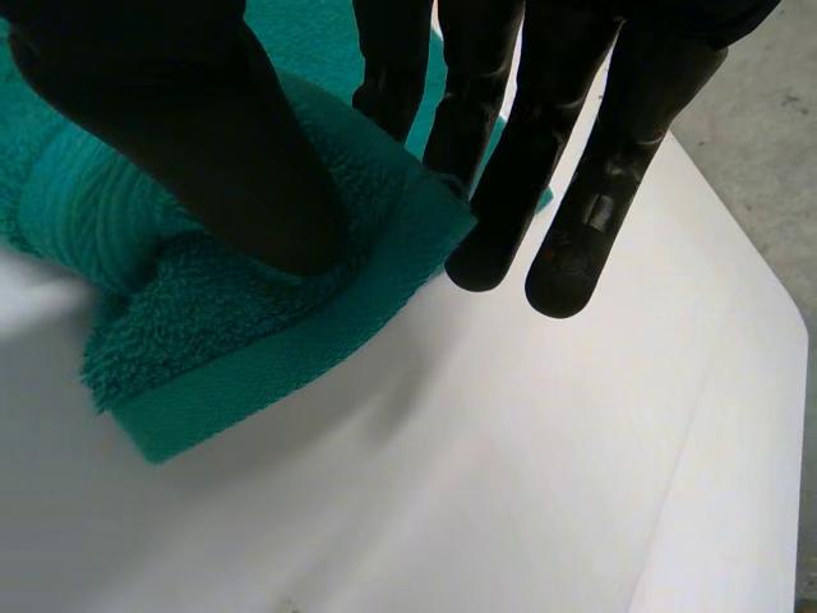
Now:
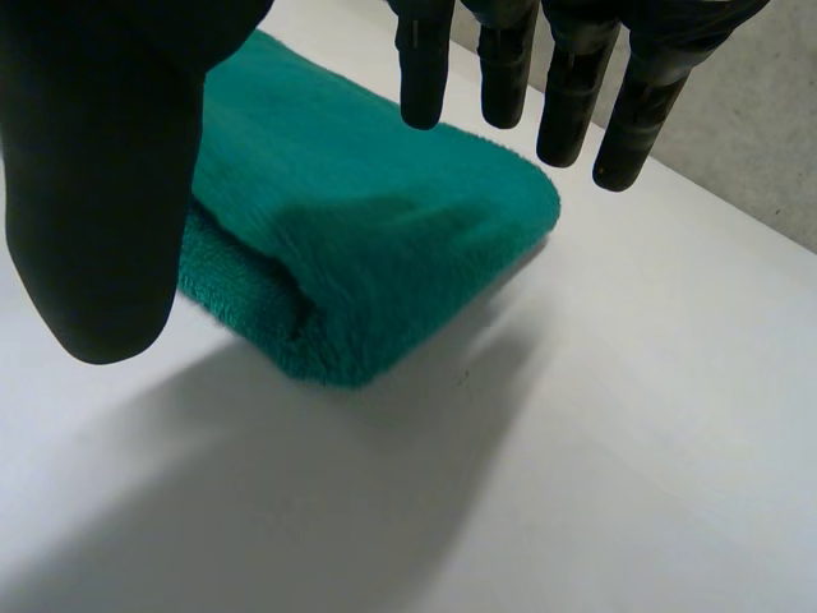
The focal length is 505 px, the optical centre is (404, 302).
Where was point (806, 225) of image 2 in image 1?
[719, 163]
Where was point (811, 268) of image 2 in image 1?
[696, 200]
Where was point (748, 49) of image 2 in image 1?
out of view
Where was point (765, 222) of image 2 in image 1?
[687, 150]
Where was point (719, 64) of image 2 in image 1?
out of view
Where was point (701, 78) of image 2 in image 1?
out of view
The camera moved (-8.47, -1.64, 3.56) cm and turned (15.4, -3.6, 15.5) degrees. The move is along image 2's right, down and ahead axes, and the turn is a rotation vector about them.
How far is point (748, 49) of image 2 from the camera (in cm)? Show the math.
In image 1: out of view, so can't triangulate
Depth ≈ 53.8 cm
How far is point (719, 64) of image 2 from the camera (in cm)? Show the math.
In image 1: out of view, so can't triangulate
Depth ≈ 55.5 cm
